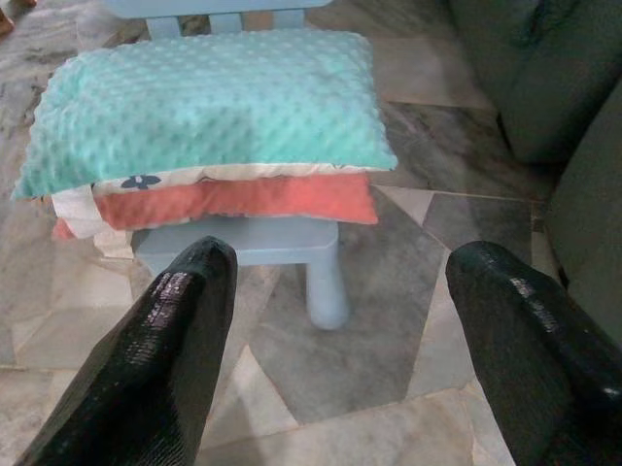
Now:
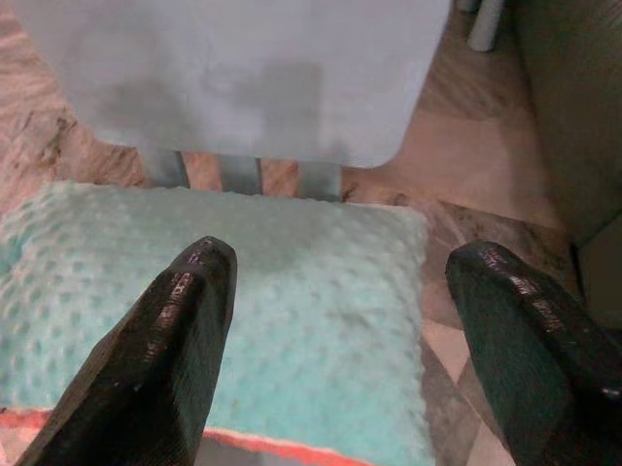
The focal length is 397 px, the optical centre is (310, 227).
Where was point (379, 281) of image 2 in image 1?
[342, 56]
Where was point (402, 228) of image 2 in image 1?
[353, 34]
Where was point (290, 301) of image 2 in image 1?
[284, 70]
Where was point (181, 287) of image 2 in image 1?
on the gripper
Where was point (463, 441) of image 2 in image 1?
[432, 262]
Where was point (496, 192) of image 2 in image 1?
[433, 89]
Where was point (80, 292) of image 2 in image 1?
[134, 91]
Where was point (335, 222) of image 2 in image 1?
[306, 33]
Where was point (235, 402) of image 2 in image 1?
[259, 132]
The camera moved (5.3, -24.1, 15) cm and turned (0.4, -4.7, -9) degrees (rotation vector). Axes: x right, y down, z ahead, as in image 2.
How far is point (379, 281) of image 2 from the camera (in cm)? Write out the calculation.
Match in image 1: (342, 56)
Lens distortion: small
Corrected for the turn = (342, 56) rotated by (-0.4, 4.7, 9) degrees = (401, 67)
Parallax in y = 67 - 281 = -214 px
Pixels from centre = 67 - 227 = -160 px
Depth = (focal length * move down - pixels from centre * move ahead) / parallax = (397 * (-24.1) - (-160) * 15) / (-214) = (-9567.7 - (-2400)) / (-214) = -7167.7 / (-214) = 33.5 cm
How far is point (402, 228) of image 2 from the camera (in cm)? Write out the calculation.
Match in image 1: (353, 34)
Lens distortion: small
Corrected for the turn = (353, 34) rotated by (-0.4, 4.7, 9) degrees = (416, 46)
Parallax in y = 46 - 228 = -182 px
Pixels from centre = 46 - 227 = -181 px
Depth = (focal length * move down - pixels from centre * move ahead) / parallax = (397 * (-24.1) - (-181) * 15) / (-182) = (-9567.7 - (-2715)) / (-182) = -6852.7 / (-182) = 37.7 cm
